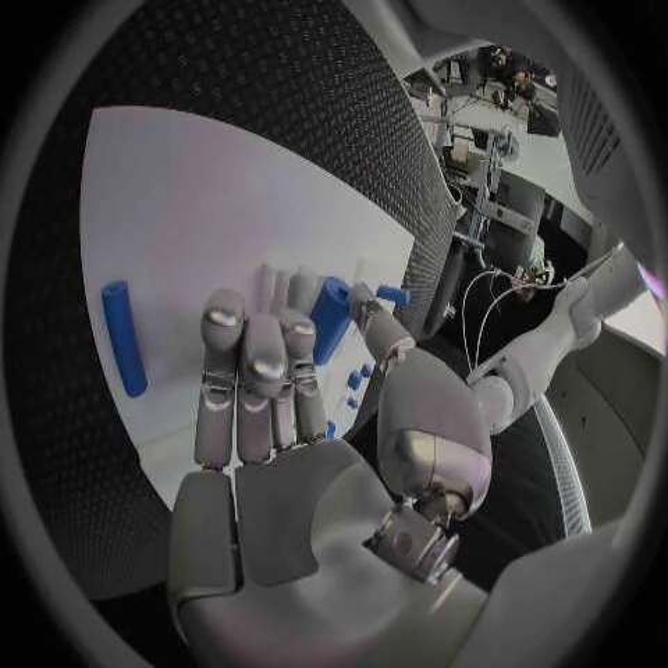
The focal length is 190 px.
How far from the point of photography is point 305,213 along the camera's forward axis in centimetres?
13.3

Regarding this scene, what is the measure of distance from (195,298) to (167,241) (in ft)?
0.109

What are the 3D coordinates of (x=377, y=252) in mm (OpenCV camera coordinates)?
(63, -82, 228)

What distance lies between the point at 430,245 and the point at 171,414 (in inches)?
20.32

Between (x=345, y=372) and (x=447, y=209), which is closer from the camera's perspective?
(x=345, y=372)

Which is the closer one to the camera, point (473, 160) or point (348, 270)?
point (348, 270)

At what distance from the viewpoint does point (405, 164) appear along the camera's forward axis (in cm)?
20.3

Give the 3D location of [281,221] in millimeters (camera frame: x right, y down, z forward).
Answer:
(-33, -63, 122)

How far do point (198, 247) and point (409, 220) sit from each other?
0.297 m

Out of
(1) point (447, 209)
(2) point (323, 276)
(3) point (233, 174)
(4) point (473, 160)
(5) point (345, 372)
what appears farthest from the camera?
(4) point (473, 160)

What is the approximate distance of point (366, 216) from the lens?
0.185m

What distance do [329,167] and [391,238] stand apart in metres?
0.143

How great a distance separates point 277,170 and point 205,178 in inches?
1.86

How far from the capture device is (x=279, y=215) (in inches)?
4.66

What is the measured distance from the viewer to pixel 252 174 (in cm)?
9.4

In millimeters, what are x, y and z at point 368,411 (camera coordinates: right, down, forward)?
(117, 189, 531)

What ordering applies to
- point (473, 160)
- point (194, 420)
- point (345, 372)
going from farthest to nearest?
point (473, 160) → point (345, 372) → point (194, 420)

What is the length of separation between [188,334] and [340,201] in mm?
148

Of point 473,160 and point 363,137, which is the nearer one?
point 363,137

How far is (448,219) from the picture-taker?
449 millimetres

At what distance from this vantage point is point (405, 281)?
13.87 inches

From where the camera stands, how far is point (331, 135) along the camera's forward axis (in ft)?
0.387

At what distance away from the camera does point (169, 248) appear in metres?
0.076
